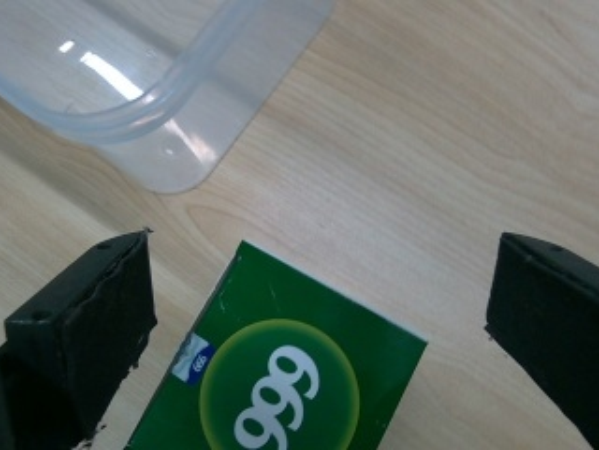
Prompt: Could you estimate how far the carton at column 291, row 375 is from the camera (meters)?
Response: 0.138 m

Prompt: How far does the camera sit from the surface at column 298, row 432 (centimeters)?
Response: 13.5 cm

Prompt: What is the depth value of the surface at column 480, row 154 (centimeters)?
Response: 23.8 cm

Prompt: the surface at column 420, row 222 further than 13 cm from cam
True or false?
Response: True

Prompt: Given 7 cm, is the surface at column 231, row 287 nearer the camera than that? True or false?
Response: False

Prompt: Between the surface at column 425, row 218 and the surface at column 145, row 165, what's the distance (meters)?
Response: 0.161 m

